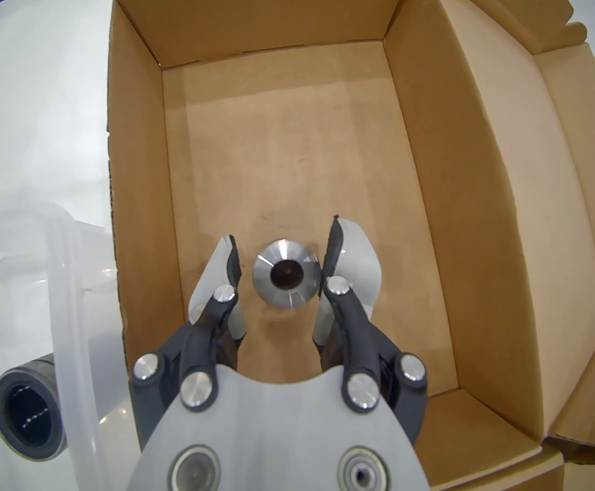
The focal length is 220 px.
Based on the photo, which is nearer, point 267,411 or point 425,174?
point 267,411

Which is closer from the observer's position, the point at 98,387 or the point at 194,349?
the point at 194,349

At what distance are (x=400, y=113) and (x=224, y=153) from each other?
152 millimetres

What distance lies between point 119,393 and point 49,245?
0.501ft

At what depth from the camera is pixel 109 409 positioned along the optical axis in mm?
160

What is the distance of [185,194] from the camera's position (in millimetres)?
175

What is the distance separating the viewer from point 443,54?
135 millimetres

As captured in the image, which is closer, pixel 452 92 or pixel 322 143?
pixel 452 92

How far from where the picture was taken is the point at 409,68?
0.17 meters

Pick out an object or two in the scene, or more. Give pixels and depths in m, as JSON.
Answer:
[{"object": "cardboard box", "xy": [298, 139], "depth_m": 0.181}]

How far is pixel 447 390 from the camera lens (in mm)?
161

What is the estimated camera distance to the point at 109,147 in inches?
4.47

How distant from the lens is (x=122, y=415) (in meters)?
0.16

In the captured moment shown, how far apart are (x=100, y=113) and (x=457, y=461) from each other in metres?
0.36

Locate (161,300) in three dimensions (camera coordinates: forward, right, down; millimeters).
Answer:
(138, -82, 41)

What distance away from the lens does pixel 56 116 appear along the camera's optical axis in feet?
0.61

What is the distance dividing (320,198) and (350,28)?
147 millimetres

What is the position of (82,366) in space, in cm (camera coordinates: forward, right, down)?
(7.6, -7.7, 4.9)
